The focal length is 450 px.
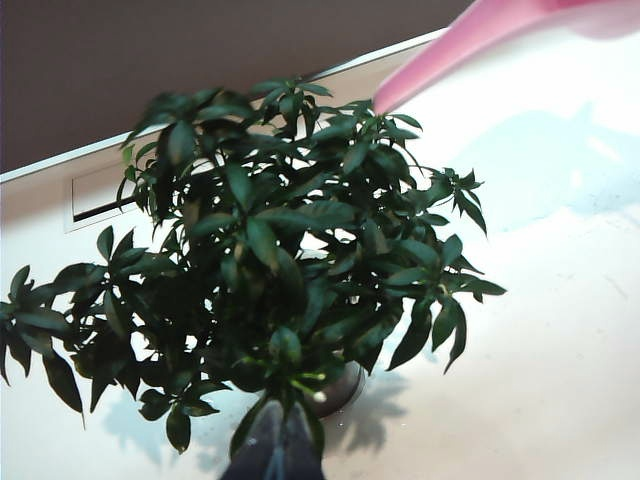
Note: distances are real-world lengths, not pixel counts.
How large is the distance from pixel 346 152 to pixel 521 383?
1.061ft

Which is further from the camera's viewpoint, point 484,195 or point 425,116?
point 425,116

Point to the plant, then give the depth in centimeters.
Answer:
[270,250], 16.2 centimeters

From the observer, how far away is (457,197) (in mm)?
314

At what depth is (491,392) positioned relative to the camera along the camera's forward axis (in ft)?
1.395

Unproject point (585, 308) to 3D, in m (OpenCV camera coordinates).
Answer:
(0.260, 0.068, 0.461)

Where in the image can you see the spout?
(450, 50)

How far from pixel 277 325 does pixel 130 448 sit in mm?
356

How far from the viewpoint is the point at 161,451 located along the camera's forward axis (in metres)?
0.434

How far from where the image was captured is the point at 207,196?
20.4 centimetres

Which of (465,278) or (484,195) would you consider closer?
(465,278)

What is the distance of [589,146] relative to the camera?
0.589 metres

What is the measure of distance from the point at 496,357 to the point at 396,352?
0.982ft

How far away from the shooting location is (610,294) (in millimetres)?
467

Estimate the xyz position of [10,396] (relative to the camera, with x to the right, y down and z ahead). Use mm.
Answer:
(-344, 168, 490)

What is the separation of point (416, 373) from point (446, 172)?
21.7 cm

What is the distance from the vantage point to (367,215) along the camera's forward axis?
21.6 cm

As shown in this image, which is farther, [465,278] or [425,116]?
[425,116]

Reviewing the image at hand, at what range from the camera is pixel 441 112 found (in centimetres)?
67.0
